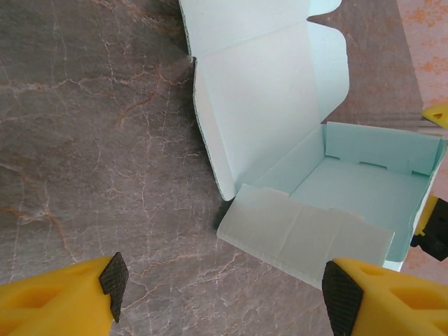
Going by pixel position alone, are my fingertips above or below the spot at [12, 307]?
In the photo, the fingertips are above the spot at [12, 307].

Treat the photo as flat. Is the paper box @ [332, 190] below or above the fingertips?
In the photo, the paper box @ [332, 190] is above the fingertips.

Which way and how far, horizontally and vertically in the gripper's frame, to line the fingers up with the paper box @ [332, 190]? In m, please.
Move the gripper 0.096 m right and 0.052 m down.

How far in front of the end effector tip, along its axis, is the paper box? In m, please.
It's 0.143 m.

